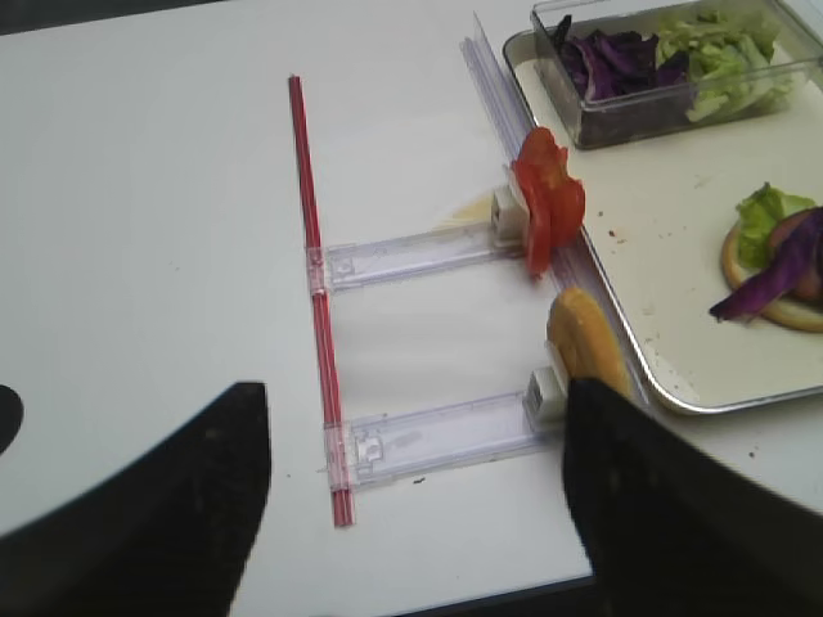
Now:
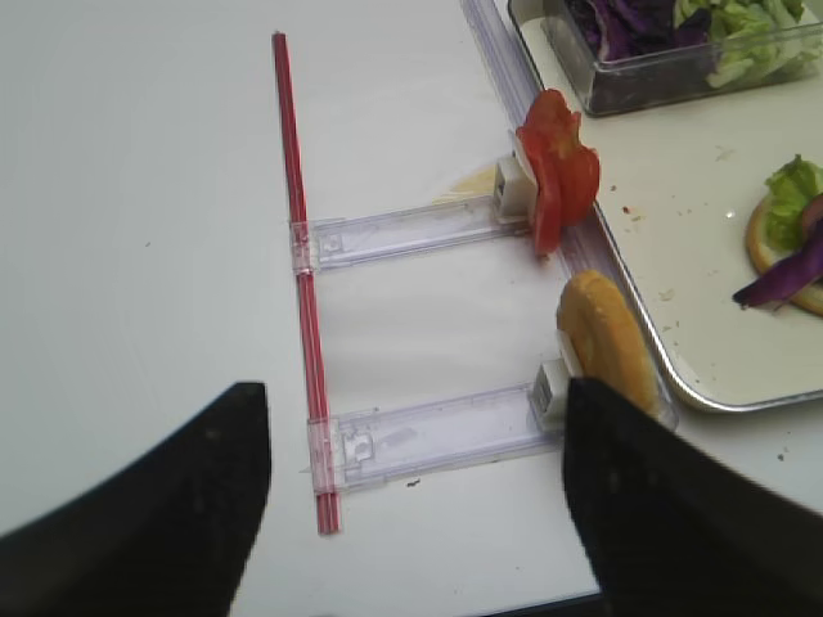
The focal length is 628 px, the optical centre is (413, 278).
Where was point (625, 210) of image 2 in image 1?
[611, 233]
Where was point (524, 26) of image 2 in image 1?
[517, 67]
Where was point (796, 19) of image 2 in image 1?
[768, 60]
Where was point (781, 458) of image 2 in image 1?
[752, 455]
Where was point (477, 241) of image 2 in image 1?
[476, 262]
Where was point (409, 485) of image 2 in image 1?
[415, 482]
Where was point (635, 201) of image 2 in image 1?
[621, 225]
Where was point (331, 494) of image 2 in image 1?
[345, 490]
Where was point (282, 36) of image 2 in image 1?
[297, 79]
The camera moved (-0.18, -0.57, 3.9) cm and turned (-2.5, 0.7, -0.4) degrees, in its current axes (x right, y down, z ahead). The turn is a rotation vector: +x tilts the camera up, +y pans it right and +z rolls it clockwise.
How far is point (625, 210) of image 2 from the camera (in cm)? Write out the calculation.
In image 1: (611, 233)
Lens distortion: small
Corrected for the turn = (611, 233) rotated by (2.5, -0.7, 0.4) degrees = (604, 207)
Parallax in x = 604 − 625 = -21 px
Pixels from centre = 604 − 413 = 191 px
Depth = (focal length × move right − pixels from centre × move ahead) ÷ parallax = (628 × (-0.18) − 191 × 3.9) ÷ (-21) = (-113.04 − 744.9) ÷ (-21) = -857.94 ÷ (-21) = 40.9 cm
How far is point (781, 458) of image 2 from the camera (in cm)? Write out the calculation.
In image 1: (752, 455)
Lens distortion: small
Corrected for the turn = (752, 455) rotated by (2.5, -0.7, 0.4) degrees = (737, 427)
Parallax in x = 737 − 781 = -44 px
Pixels from centre = 737 − 413 = 324 px
Depth = (focal length × move right − pixels from centre × move ahead) ÷ parallax = (628 × (-0.18) − 324 × 3.9) ÷ (-44) = (-113.04 − 1263.6) ÷ (-44) = -1376.64 ÷ (-44) = 31.3 cm
